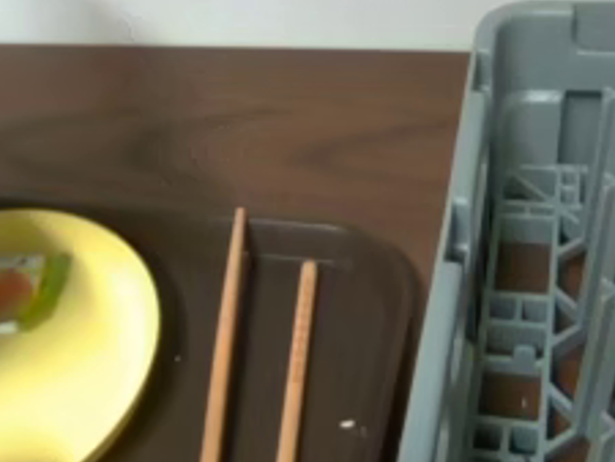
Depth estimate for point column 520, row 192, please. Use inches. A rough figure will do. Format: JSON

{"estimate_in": 17}

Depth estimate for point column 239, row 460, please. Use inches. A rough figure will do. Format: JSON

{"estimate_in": 14}

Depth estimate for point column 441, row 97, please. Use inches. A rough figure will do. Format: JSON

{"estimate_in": 21}

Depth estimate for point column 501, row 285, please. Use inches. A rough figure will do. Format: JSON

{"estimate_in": 16}

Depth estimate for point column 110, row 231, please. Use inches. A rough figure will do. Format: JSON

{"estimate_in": 19}

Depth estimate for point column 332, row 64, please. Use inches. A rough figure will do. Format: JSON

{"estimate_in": 22}

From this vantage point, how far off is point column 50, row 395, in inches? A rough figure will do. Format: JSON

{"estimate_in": 16}

